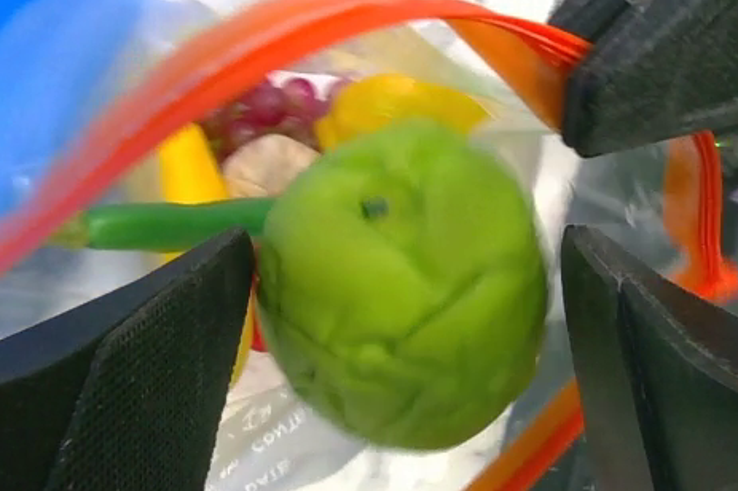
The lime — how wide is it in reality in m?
0.059
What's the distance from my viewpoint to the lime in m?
0.122
